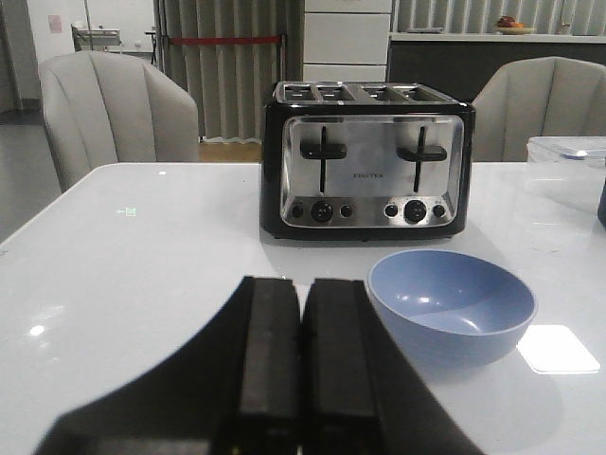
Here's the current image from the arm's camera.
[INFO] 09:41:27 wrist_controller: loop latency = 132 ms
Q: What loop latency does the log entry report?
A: 132 ms
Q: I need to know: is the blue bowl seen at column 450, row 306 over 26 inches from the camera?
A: No.
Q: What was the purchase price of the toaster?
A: The photo cannot show its price.
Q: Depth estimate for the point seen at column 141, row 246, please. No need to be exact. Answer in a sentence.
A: In this image, the depth of the point seen at column 141, row 246 is roughly 23 inches.
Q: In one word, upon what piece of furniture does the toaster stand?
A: Table
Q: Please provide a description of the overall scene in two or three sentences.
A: A black and silver toaster stands on a white table, with a blue bowl in front of it and a clear container at the right. Dark gripper fingers extend into view from the bottom edge. Light-coloured chairs are visible behind the table, and a dark countertop is in the background.
